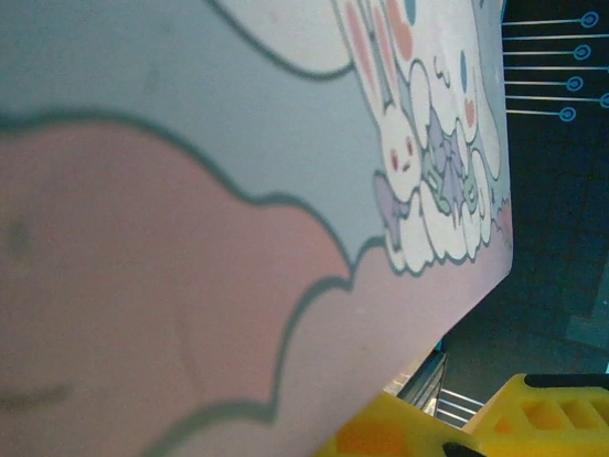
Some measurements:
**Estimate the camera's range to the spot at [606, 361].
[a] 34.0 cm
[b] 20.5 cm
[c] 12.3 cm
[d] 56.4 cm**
d

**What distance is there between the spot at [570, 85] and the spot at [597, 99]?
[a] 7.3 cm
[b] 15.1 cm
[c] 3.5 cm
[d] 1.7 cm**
c

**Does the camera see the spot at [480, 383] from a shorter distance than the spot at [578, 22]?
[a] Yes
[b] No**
b

